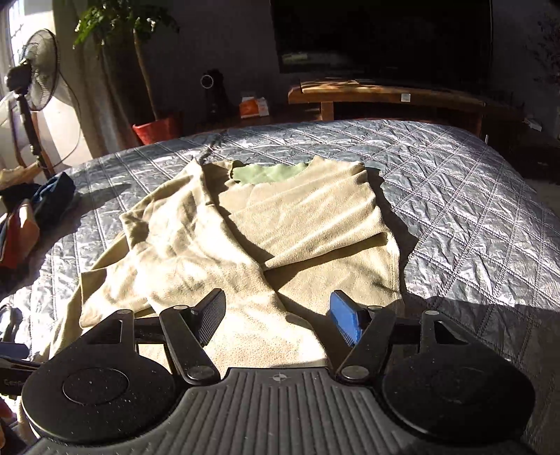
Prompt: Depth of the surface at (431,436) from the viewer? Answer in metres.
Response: 0.033 metres

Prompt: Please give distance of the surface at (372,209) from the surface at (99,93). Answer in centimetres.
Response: 132.4 centimetres

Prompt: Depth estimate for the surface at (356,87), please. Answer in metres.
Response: 0.849 metres

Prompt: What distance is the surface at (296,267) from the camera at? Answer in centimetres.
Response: 23.6 centimetres

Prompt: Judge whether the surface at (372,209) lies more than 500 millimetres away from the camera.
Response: no

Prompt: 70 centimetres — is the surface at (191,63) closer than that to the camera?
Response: no

